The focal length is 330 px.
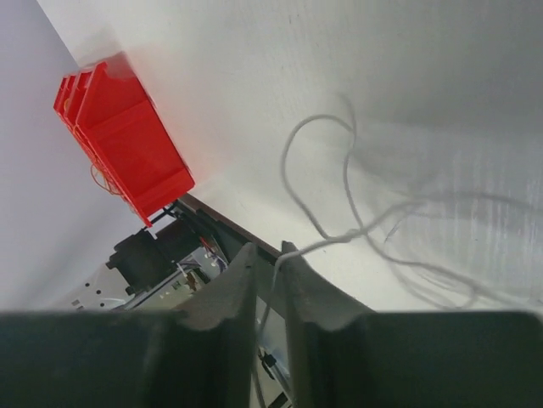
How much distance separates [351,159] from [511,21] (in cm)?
8.4

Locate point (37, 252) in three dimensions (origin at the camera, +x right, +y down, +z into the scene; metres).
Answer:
(-0.518, 0.096, 0.723)

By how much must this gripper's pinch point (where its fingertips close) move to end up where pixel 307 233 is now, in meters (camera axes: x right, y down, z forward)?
(0.028, 0.001, 0.099)

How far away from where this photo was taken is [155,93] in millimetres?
340

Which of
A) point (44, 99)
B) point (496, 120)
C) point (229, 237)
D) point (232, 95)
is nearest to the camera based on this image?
point (496, 120)

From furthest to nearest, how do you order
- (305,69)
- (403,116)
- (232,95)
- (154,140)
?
1. (154,140)
2. (232,95)
3. (305,69)
4. (403,116)

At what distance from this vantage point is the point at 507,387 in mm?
29

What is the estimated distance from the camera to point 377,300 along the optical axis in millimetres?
223

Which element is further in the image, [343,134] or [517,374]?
[343,134]

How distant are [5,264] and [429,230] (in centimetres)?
84.5

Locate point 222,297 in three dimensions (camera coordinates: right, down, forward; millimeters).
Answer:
(-13, 23, 85)

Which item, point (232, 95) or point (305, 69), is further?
point (232, 95)

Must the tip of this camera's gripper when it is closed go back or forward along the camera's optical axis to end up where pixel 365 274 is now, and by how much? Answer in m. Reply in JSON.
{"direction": "forward", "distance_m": 0.065}

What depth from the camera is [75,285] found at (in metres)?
0.80

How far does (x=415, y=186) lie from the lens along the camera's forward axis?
0.14 meters

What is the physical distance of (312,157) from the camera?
0.18 m

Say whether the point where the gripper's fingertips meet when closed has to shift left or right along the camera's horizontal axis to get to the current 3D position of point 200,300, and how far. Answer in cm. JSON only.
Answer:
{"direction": "left", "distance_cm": 1.7}

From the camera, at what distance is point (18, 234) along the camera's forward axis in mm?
692

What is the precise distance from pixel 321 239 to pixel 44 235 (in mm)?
725

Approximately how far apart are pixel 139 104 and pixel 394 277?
323mm

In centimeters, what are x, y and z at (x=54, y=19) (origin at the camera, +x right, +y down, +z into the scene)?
(-37.6, -32.5, 56.6)

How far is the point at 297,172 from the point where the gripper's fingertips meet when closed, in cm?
7.2

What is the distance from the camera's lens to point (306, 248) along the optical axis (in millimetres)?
266

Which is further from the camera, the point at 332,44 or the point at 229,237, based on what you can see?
the point at 229,237

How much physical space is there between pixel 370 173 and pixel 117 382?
142 mm

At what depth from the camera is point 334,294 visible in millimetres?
87

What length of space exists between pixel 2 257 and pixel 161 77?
0.64 m
